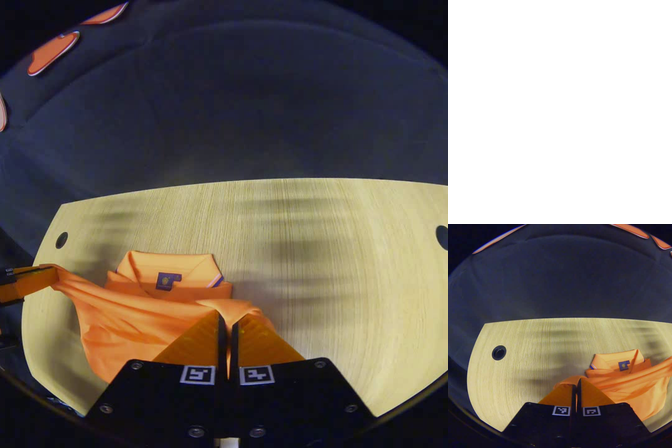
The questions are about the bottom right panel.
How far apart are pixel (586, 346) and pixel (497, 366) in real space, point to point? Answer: 27.8 cm
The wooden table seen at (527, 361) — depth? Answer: 25.5 cm
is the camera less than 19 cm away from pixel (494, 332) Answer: no
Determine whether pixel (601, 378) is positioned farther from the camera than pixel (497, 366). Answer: no
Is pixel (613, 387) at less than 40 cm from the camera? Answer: yes
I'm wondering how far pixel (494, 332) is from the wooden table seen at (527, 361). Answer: 21.4 cm
